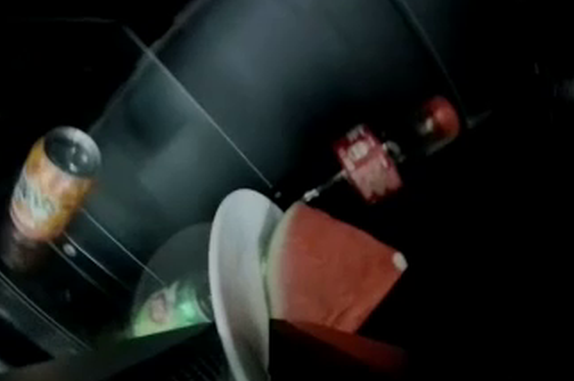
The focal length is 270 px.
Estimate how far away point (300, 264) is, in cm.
12.9
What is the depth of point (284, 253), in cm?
13.2
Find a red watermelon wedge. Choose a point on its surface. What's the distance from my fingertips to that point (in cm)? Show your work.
Where the fingertips would meet: pixel (274, 316), depth ≈ 11.0 cm
Red watermelon wedge: pixel (344, 255), depth ≈ 12.6 cm
Ahead = object depth − fingertip depth = 12.6 − 11.0 = 1.6 cm
Right of the fingertips ≈ 3.5 cm
Down from the fingertips ≈ -2.3 cm
Total distance = √(ahead² + right² + down²) = √(1.6² + 3.5² + (-2.3)²) = 4.5 cm
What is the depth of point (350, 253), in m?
0.13
